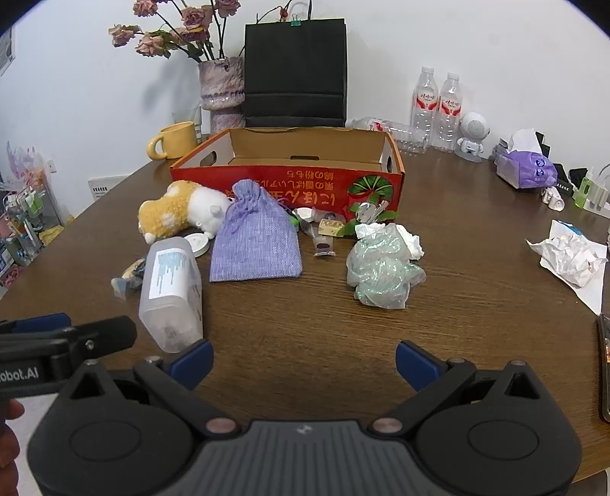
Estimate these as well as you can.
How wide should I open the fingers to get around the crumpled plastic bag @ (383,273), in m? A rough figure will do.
0.06m
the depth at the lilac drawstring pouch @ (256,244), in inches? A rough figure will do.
12in
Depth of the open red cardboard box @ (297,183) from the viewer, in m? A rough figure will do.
0.35m
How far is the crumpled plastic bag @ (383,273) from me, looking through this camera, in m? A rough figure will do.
0.23m
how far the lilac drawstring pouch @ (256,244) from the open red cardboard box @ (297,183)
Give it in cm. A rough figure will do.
11cm
